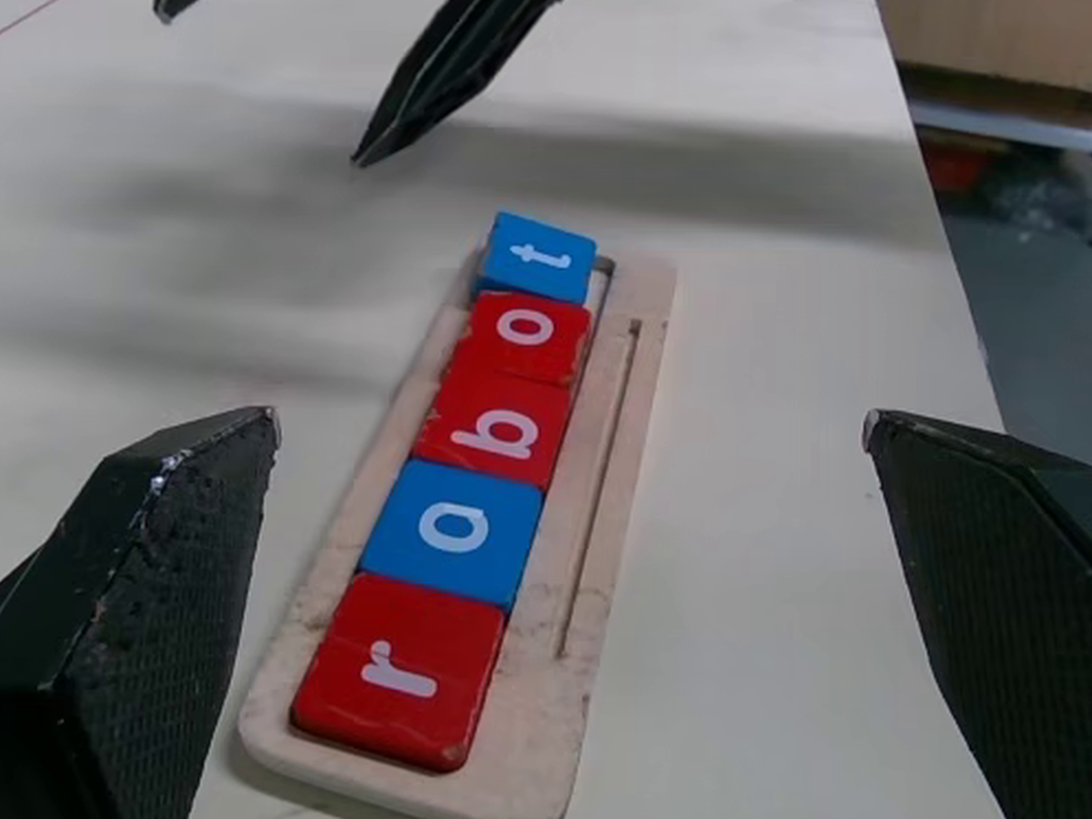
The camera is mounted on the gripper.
The tile at [394, 686] is approximately 3 centimeters in width.
The tile at [394, 686] is at a depth of 16 centimeters.
